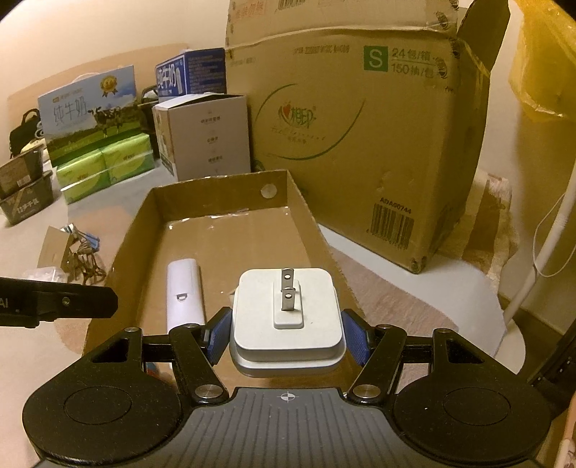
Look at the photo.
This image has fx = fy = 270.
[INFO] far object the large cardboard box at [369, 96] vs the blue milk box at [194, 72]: blue milk box
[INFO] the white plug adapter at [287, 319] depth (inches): 5
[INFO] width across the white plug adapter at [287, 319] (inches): 2
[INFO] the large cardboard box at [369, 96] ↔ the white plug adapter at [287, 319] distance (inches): 10
